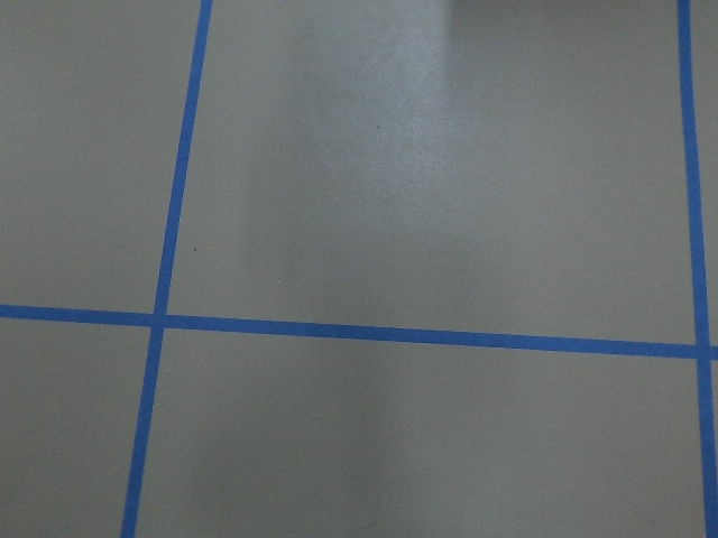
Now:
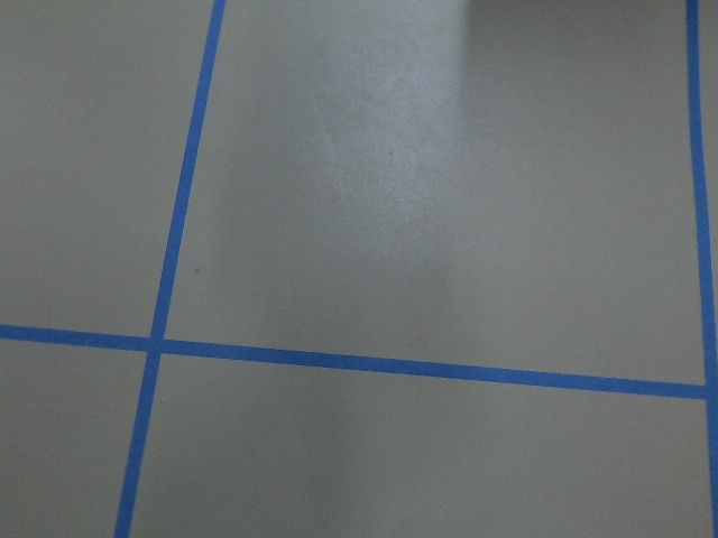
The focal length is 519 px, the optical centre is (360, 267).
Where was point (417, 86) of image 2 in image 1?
[403, 60]
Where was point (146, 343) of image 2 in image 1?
[149, 319]
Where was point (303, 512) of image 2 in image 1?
[302, 474]
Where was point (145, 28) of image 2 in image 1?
[138, 18]
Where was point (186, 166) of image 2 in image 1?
[182, 149]
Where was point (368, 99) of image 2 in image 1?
[355, 75]
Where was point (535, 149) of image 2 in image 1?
[522, 117]
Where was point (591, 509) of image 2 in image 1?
[583, 467]
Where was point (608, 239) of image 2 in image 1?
[597, 203]
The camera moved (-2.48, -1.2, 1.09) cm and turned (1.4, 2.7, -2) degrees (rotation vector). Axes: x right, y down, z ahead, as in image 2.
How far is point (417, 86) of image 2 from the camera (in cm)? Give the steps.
Same point in image 1: (403, 60)
Lens distortion: small
Without the rotation = (403, 60) rotated by (-1.4, -2.7, 2) degrees = (385, 76)
Disparity in x = 385 − 417 = -32 px
Pixels from centre = 385 − 360 = 25 px
Depth = (focal length × move right − pixels from centre × move ahead) ÷ disparity = (519 × (-2.48) − 25 × 1.09) ÷ (-32) = (-1287.12 − 27.25) ÷ (-32) = -1314.37 ÷ (-32) = 41.1 cm
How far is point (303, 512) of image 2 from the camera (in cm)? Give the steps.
Same point in image 1: (302, 474)
Lens distortion: small
Without the rotation = (302, 474) rotated by (-1.4, -2.7, 2) degrees = (269, 488)
Disparity in x = 269 − 303 = -34 px
Pixels from centre = 269 − 360 = -91 px
Depth = (focal length × move right − pixels from centre × move ahead) ÷ disparity = (519 × (-2.48) − (-91) × 1.09) ÷ (-34) = (-1287.12 − (-99.19)) ÷ (-34) = -1187.93 ÷ (-34) = 34.9 cm
